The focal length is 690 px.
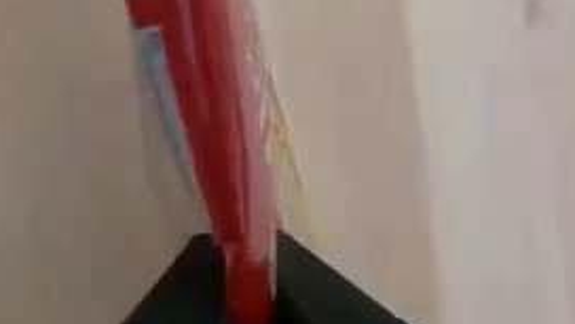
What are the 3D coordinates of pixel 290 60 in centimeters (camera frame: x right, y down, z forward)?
(0.0, -3.2, 22.0)

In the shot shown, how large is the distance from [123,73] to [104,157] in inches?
1.04

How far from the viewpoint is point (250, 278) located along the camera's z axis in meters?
0.09

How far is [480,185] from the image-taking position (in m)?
0.24

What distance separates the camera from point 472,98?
24.2 cm

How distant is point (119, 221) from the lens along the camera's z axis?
0.19 meters

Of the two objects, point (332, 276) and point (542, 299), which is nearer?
point (332, 276)

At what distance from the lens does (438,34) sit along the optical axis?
0.24 m

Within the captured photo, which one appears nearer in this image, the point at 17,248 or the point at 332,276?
the point at 332,276

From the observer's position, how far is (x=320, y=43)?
225 mm

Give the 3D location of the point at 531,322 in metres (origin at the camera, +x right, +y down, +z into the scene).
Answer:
(0.075, 0.051, 0.236)

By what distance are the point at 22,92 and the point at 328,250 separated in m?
0.10

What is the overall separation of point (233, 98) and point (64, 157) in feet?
0.36

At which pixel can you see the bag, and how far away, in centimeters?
(191, 77), 9.3 centimeters

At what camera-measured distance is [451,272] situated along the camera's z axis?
0.23 m

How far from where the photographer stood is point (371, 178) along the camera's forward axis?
0.22 meters

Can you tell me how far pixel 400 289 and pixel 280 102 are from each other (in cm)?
6.8

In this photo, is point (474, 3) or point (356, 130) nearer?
point (356, 130)
